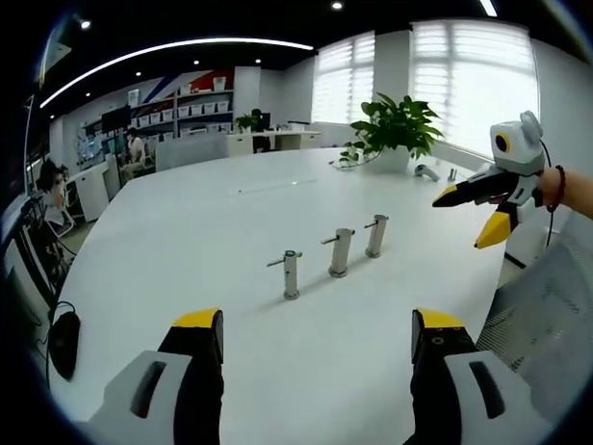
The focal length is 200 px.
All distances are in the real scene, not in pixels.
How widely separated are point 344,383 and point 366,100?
3.439 meters

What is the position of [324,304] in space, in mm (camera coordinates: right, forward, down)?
(31, 219, 95)

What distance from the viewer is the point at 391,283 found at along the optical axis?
0.797ft

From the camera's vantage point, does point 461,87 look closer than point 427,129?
No

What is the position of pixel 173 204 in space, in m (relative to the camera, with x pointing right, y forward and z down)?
(-0.334, 0.480, -0.048)

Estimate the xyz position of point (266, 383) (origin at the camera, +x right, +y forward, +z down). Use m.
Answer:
(-0.030, 0.135, 0.140)

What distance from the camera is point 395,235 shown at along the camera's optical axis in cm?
35.1

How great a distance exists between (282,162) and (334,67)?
138.05 inches

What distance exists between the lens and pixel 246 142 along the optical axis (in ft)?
8.958

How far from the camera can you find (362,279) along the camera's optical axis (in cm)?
25.4

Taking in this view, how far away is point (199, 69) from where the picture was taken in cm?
367.1

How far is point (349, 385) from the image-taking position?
0.131 m

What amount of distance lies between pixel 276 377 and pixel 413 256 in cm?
27.0

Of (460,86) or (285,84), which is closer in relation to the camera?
(460,86)

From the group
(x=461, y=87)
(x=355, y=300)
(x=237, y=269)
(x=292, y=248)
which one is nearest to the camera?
(x=355, y=300)

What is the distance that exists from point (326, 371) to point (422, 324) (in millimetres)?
110

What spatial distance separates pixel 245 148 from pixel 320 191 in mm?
2543

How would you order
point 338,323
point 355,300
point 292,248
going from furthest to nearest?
point 292,248 > point 355,300 > point 338,323

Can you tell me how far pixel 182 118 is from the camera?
3.867 m

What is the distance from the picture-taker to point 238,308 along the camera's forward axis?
213 mm

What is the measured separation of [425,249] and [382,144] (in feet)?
1.913

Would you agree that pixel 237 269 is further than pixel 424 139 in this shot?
No

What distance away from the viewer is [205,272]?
26.5 centimetres
